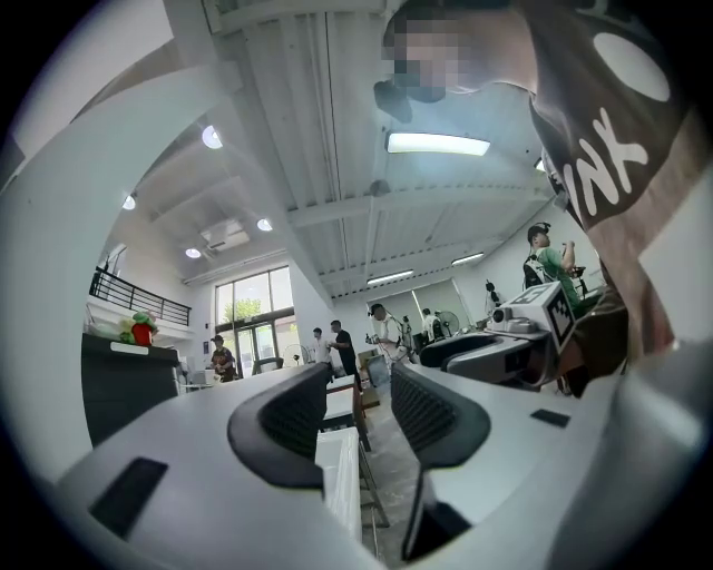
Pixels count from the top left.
Measured from the camera, point (334, 234) is 255 centimetres away.
The estimated depth of point (480, 185) from the camera is 222 centimetres.
From where the picture was taken, point (211, 220) is about 433 centimetres away.
